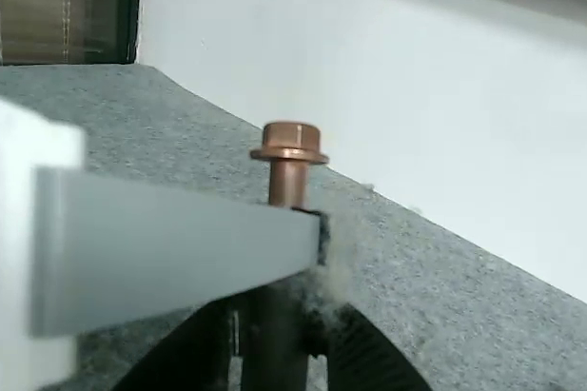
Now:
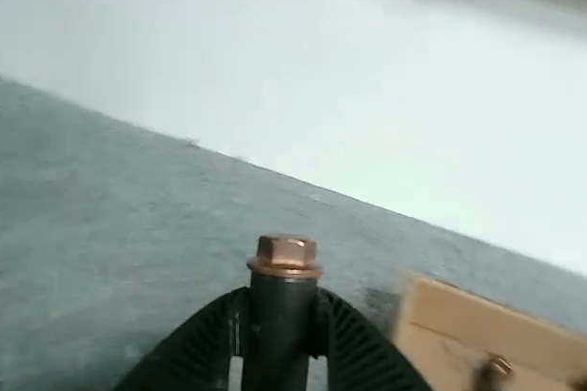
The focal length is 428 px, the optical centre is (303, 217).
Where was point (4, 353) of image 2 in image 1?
hidden
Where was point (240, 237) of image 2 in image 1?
[413, 291]
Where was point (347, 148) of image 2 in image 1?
[531, 221]
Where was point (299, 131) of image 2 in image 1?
[480, 196]
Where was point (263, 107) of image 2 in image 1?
[448, 167]
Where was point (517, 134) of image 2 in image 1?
out of view
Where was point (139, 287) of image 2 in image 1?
hidden
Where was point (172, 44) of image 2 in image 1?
[374, 101]
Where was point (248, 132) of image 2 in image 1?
[427, 188]
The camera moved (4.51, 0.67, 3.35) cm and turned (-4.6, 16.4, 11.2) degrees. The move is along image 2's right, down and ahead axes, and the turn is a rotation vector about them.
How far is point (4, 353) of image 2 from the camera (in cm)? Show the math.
Same point in image 1: hidden, so can't triangulate
Depth ≈ 21.8 cm
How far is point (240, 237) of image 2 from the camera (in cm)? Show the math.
Same point in image 1: (413, 291)
Lens distortion: small
With the camera's turn undone = (413, 291) rotated by (4.6, -16.4, -11.2) degrees = (297, 244)
Parallax in x = 297 − 240 = 57 px
Pixels from centre = 297 − 303 = -6 px
Depth = (focal length × move right − pixels from centre × move ahead) / parallax = (428 × 4.51 − (-6) × 3.35) / 57 = (1930.28 − (-20.1)) / 57 = 1950.38 / 57 = 34.2 cm
